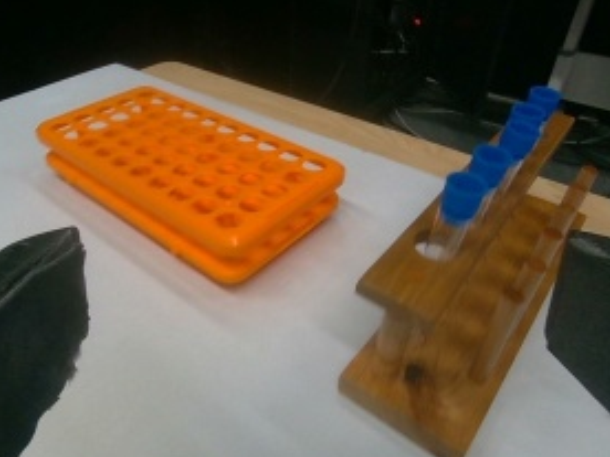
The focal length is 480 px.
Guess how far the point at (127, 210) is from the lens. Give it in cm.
34.7
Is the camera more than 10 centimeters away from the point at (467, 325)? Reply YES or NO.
YES
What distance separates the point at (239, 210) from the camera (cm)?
30.5
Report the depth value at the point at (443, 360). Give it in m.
0.264
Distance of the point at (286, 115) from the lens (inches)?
22.8
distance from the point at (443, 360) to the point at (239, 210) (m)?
0.147
